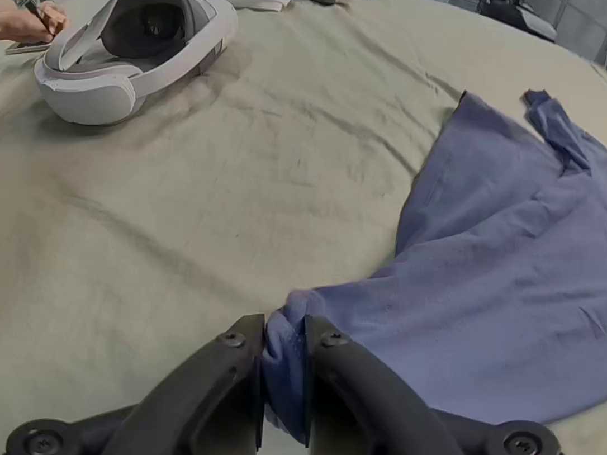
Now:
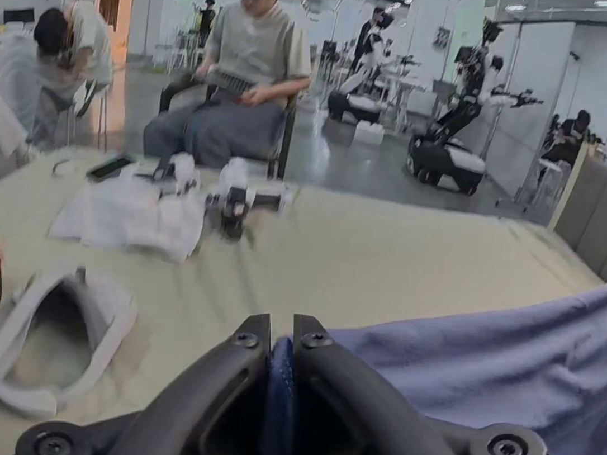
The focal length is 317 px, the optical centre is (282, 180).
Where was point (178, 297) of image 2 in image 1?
[278, 31]
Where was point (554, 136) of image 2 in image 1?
out of view
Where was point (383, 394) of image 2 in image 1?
on the gripper
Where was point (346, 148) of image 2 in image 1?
hidden
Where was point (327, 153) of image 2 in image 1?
hidden
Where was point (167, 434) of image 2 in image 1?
on the gripper
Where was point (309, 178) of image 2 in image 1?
hidden
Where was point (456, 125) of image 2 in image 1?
out of view
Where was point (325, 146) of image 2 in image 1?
out of view
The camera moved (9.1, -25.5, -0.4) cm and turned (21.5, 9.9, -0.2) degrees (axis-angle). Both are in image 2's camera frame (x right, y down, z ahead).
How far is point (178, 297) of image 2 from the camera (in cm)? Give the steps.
Same point in image 1: (278, 31)
Lens distortion: too large to triangulate
Estimated depth ≈ 51.5 cm
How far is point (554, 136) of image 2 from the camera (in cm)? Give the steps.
Same point in image 1: out of view, so can't triangulate
Estimated depth ≈ 302.2 cm
